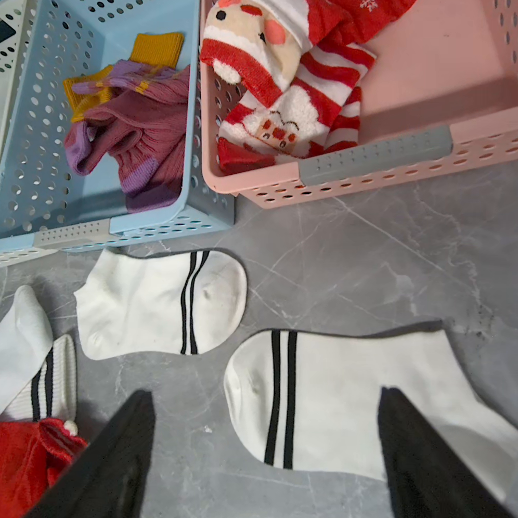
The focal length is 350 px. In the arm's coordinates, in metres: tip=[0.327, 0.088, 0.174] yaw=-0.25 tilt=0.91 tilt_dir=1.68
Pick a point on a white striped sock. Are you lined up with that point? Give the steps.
White striped sock: pixel (334, 391)
Where the gripper would land if it went straight down: (358, 376)
Offset right in the picture ≈ -0.016 m
Offset up in the picture ≈ -0.009 m
Picture right, in the arm's axes = (cos(yaw), sin(yaw)) = (cos(-0.25), sin(-0.25)) = (0.969, -0.247)
Picture up, in the arm's axes = (-sin(yaw), cos(yaw)) = (0.247, 0.969)
Move = offset right × picture right + offset up × picture up = -0.016 × (0.969, -0.247) + (-0.009) × (0.247, 0.969) = (-0.018, -0.005) m
Target = tip + move = (0.327, 0.088) + (-0.018, -0.005) = (0.309, 0.083) m
Length of the move = √((-0.018)² + (-0.005)²) = 0.019 m
Lined up (within 0.02 m)? 0.019 < 0.02, so yes
